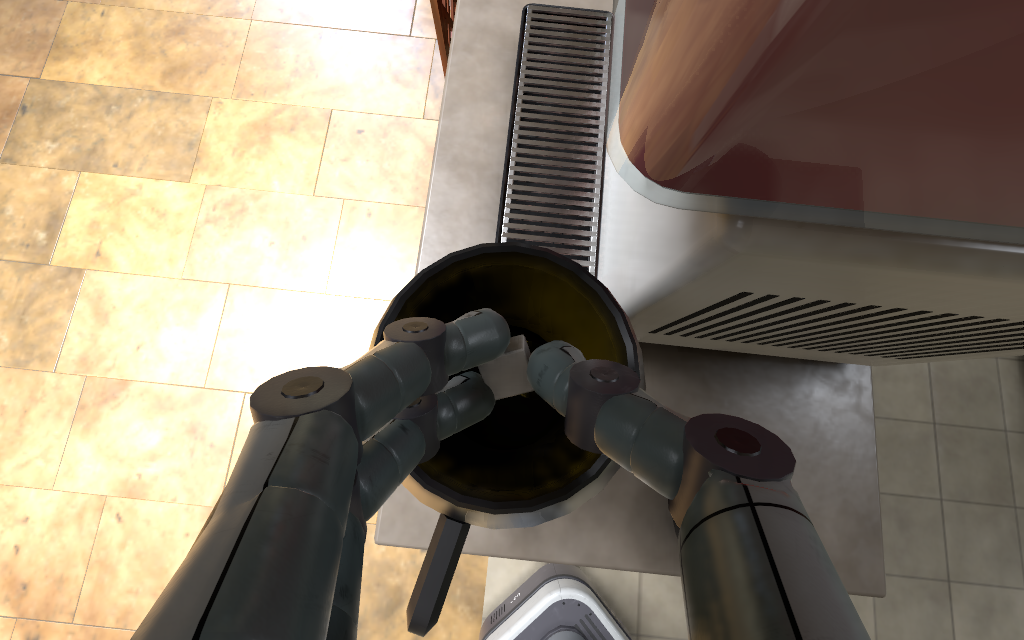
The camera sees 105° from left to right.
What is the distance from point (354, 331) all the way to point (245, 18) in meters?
1.692

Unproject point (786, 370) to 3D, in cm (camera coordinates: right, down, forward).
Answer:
(30.1, 5.5, 43.5)

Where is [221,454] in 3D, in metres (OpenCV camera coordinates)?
(-1.158, 0.536, 1.578)

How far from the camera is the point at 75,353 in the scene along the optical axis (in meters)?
1.641

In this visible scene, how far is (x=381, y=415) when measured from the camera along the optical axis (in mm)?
83

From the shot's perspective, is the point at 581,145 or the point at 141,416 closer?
the point at 581,145

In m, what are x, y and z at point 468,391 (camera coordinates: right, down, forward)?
(-0.013, 0.022, 0.121)

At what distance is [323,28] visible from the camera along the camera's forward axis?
195.3 centimetres

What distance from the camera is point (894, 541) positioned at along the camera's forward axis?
1.563 m

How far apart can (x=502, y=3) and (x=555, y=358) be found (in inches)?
23.04

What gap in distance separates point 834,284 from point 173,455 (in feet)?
6.940

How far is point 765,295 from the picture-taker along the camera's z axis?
218 millimetres

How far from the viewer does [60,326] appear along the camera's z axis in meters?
1.661

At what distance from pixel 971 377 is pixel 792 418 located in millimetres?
2090

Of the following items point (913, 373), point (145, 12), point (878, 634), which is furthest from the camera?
point (145, 12)

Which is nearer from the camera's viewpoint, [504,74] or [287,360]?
[504,74]

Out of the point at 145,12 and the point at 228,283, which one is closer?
the point at 228,283

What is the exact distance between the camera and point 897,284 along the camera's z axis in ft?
0.598

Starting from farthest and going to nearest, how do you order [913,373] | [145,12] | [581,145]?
1. [145,12]
2. [913,373]
3. [581,145]

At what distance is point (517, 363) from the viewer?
0.123m

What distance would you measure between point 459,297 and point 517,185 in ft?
0.628

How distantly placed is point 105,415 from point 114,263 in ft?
2.119

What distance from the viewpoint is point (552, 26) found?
1.516 ft
